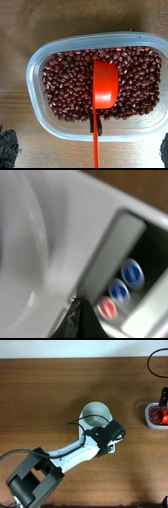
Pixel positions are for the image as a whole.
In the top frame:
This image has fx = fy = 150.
Query: How far does the reddish-brown beans located at <69, 88> sit to either side of the jaws? Round it.
Result: Left 3 cm
Query: Tell me how far the end effector's fingertips are from the red scoop located at <104, 88>. Round it.
Result: 8 cm
Query: How far must I push the gripper forward so the fingertips line up with the reddish-brown beans located at <69, 88>? Round it.
Result: 9 cm
